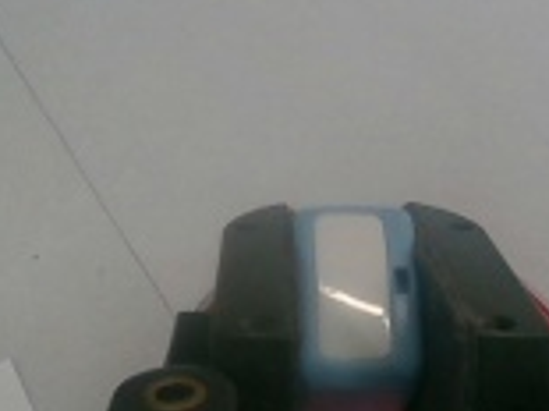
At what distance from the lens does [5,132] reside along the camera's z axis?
0.184m

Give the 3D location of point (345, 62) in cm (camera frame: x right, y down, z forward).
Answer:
(1.8, -3.6, 19.4)

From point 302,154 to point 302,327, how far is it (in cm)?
9.6

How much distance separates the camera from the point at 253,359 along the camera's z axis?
0.244ft

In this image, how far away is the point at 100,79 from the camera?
0.193 m

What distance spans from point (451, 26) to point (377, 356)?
0.444ft

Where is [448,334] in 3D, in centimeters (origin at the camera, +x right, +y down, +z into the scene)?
(1.8, 1.3, 7.8)

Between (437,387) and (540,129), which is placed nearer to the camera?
(437,387)

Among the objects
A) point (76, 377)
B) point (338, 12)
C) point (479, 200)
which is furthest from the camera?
point (338, 12)

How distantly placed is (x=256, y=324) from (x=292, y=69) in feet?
0.412

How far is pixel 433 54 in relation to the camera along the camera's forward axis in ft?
0.639

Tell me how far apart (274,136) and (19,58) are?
7.0 centimetres

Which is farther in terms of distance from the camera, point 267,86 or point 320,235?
point 267,86

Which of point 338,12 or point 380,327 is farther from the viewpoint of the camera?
point 338,12

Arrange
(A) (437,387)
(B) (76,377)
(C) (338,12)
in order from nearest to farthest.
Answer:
(A) (437,387)
(B) (76,377)
(C) (338,12)

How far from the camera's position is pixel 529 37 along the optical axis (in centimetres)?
19.8

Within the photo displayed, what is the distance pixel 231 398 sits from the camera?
0.227 feet

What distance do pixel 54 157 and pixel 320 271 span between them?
4.23 inches

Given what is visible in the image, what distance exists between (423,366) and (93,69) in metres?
0.136

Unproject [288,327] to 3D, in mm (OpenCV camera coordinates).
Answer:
(1, 12, 76)

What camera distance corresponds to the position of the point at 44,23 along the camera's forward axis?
20.3 cm

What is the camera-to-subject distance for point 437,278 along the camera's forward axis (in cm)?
8.3

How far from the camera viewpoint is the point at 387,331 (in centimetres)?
8.7
